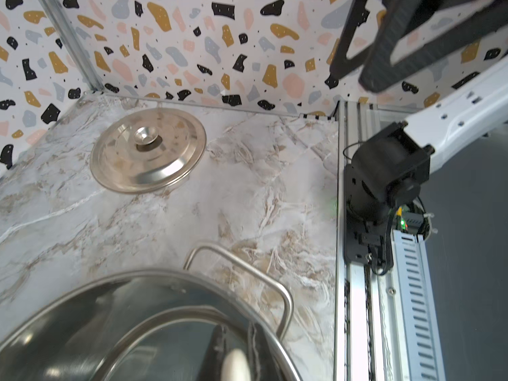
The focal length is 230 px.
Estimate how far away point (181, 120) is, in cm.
55.1
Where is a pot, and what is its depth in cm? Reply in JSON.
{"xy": [116, 342], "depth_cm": 28.8}
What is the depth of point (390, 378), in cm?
28.5
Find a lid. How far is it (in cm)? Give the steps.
Position in the image: (149, 147)
Edge pixels: (91, 171), (204, 129)
Size in the image = √((204 - 91)² + (171 - 129)²) = 121 px
Real size ≈ 25.8 cm
Depth = focal length × real size / size in the image = 230 × 25.8 / 121 = 49.0 cm
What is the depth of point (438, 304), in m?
0.326
